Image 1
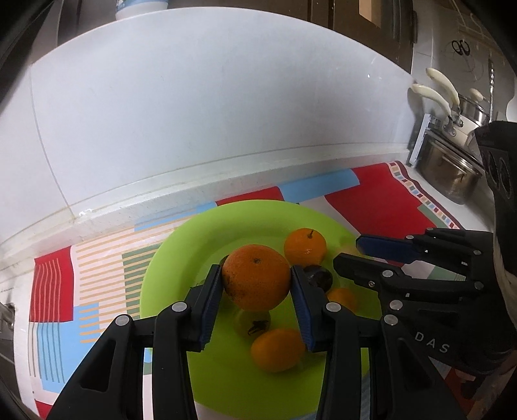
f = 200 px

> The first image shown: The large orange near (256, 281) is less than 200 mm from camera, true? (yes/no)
yes
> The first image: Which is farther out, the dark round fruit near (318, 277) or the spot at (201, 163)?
spot at (201, 163)
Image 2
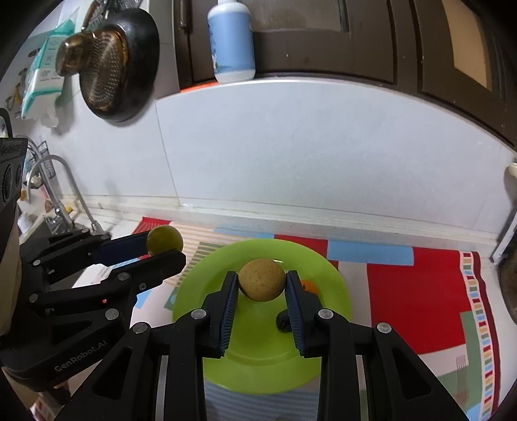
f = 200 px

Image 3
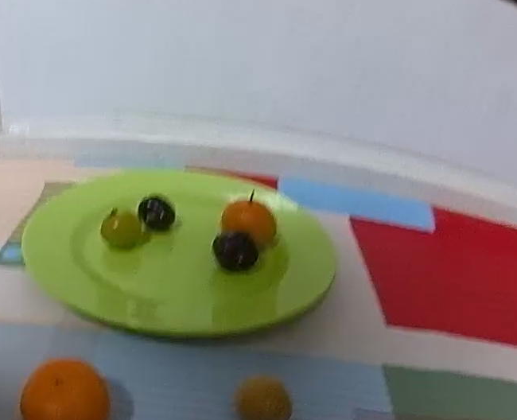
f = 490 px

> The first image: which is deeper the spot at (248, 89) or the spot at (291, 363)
spot at (248, 89)
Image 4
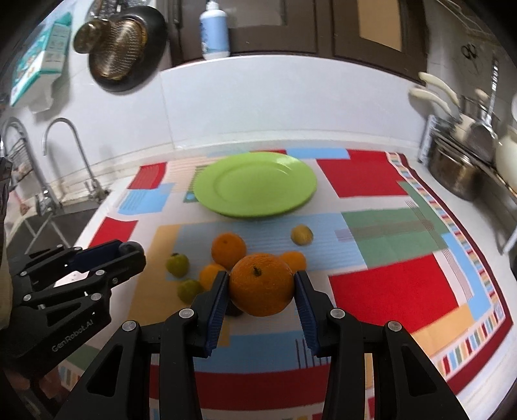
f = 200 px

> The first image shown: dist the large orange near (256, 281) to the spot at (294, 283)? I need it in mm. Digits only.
21
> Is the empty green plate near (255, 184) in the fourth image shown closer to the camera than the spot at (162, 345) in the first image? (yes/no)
no
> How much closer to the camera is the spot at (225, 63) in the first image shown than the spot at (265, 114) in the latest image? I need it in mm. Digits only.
255
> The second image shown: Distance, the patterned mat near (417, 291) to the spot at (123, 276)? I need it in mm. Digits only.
344
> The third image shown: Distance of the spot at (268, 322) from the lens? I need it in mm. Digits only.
270
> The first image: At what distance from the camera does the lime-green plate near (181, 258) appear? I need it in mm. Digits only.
177
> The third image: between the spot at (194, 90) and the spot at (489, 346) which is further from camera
spot at (194, 90)
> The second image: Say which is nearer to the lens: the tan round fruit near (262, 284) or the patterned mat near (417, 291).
tan round fruit
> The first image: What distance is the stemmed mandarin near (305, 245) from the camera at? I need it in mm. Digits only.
170
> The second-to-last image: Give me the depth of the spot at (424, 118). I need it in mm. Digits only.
466
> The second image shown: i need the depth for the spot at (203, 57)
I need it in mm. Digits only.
239
